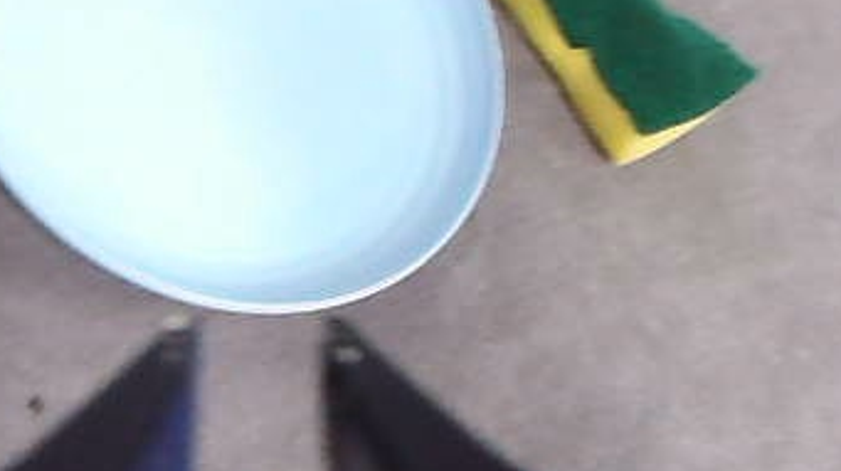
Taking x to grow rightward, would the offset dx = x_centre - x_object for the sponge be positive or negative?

negative

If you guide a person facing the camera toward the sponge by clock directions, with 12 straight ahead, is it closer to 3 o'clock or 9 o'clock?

9 o'clock

